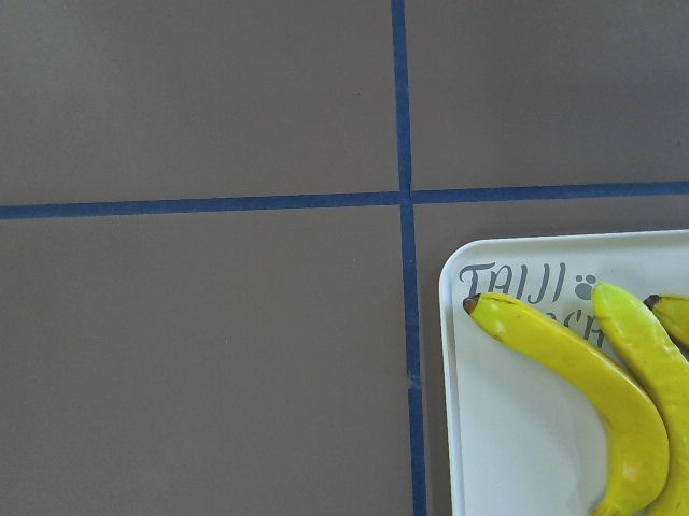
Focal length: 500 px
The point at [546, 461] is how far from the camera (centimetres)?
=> Around 36.4cm.
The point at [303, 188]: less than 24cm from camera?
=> no
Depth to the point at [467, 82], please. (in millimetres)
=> It's 371mm away.
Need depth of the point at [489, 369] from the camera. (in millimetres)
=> It's roughly 365mm from the lens.
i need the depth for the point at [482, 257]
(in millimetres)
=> Depth: 367mm.
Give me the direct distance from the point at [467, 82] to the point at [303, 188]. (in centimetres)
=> About 14.5cm.
